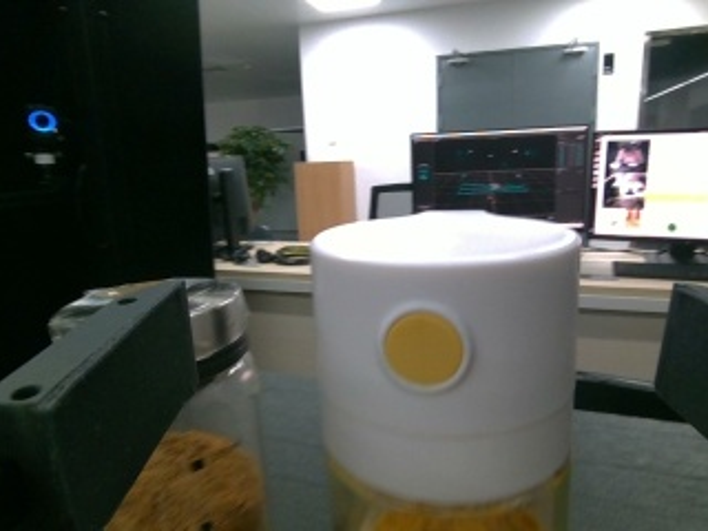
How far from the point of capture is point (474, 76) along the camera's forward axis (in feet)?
10.55

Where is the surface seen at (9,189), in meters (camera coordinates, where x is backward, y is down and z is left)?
(-1.296, -0.200, 0.894)

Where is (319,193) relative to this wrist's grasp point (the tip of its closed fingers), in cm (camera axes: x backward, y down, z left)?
(-390.1, -60.3, 29.1)

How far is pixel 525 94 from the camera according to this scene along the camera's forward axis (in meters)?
3.09

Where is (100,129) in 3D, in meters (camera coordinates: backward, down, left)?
(-1.359, -0.376, 0.695)

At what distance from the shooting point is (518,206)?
1655mm

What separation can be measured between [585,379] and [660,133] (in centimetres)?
107.9

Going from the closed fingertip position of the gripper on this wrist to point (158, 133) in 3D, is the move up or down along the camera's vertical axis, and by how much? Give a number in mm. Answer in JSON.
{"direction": "up", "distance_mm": 380}

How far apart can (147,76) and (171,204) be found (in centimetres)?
35.9

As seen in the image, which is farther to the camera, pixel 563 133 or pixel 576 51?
pixel 576 51

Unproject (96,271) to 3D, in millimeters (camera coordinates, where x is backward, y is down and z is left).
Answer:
(-1440, 16, 748)

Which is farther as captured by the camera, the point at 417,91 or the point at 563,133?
the point at 417,91

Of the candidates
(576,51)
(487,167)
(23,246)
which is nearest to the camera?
(23,246)

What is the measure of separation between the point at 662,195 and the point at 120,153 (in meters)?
1.64

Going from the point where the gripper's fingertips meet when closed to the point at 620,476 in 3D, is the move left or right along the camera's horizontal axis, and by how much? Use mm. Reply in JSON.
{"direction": "right", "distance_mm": 239}

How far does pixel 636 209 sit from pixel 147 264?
1.53 meters

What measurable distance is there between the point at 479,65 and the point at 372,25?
90.5 centimetres

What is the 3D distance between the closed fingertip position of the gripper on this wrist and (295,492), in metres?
0.41

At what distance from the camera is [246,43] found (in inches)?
160.73

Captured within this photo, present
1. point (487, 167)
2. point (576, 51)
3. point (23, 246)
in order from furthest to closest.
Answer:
point (576, 51) → point (487, 167) → point (23, 246)

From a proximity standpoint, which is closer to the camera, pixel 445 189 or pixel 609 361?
pixel 609 361

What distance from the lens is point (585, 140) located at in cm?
152.8

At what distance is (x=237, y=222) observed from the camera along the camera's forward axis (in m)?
2.18

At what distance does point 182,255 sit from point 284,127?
3.37 m

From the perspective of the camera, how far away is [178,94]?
4.482ft

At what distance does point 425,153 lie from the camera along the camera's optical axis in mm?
1739

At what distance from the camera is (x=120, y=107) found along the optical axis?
1391 mm
